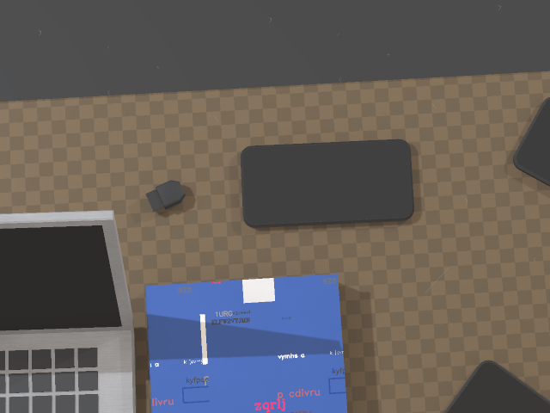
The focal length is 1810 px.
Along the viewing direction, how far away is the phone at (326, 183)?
Approx. 5.0 feet
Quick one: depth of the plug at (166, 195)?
Approx. 5.0 feet
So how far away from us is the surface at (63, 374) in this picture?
Approx. 4.9 feet
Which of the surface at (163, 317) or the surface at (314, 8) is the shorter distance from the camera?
The surface at (163, 317)
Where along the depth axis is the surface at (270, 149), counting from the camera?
Approx. 5.0 feet
